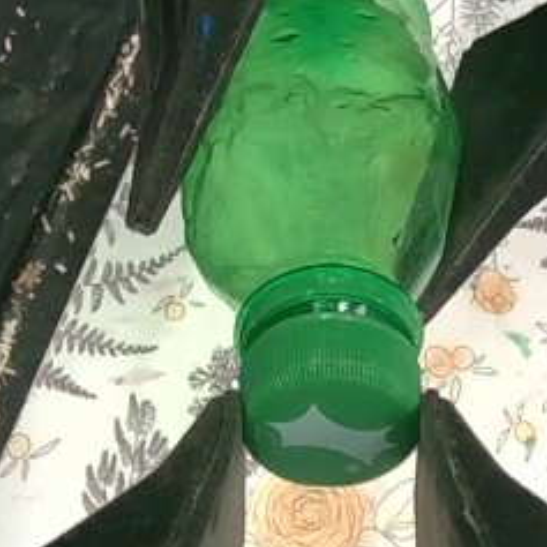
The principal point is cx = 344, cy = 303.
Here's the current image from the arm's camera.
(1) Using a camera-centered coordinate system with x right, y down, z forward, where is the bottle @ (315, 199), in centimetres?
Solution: (-0.5, -1.8, 16.1)
